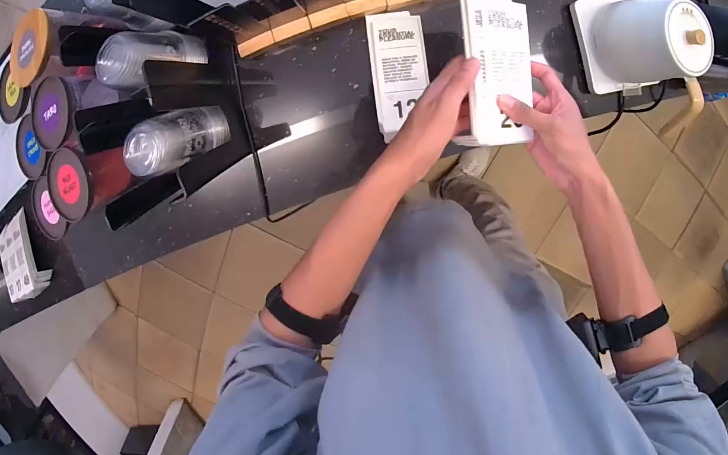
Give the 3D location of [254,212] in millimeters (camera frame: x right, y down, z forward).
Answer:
(-171, -23, 551)

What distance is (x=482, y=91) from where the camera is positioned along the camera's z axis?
333 mm

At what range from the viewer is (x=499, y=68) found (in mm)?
329

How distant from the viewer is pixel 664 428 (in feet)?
0.646

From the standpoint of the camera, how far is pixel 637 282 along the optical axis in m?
0.305

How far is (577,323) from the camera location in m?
0.349

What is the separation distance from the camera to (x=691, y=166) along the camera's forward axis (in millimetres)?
1309

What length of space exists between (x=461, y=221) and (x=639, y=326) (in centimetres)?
27.2

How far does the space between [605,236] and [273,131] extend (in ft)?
1.607

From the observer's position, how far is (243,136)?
0.482m

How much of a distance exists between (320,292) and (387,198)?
0.112m

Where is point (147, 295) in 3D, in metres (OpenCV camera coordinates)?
(-1.162, 0.353, 1.676)

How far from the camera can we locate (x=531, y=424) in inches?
7.85

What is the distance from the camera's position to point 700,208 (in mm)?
1412

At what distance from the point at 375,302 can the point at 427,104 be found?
0.645ft

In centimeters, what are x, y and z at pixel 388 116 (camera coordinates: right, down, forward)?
(2.8, -13.6, 43.9)

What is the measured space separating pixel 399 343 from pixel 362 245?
10.8 cm

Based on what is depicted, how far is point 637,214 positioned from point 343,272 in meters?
1.816
